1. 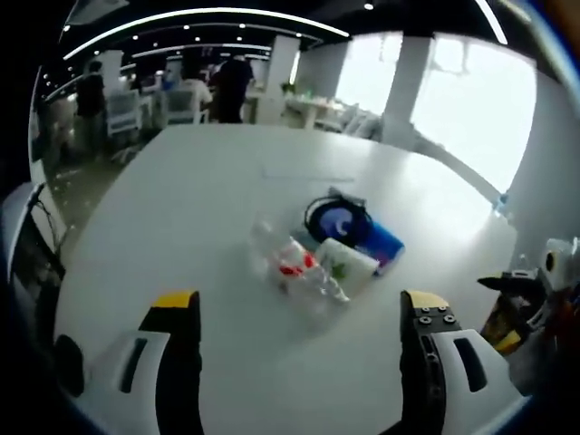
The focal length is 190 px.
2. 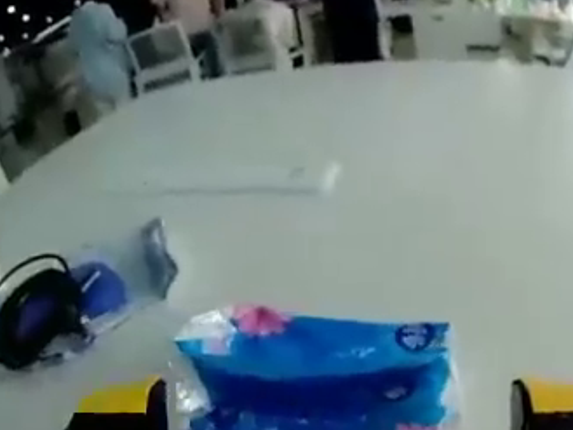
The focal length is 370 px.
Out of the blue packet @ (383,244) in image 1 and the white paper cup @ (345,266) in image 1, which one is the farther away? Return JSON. {"estimate": "blue packet"}
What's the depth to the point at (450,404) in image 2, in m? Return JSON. {"estimate_m": 0.152}
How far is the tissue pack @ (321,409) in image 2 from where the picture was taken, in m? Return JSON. {"estimate_m": 0.153}
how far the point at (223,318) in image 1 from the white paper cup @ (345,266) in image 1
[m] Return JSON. {"estimate_m": 0.169}
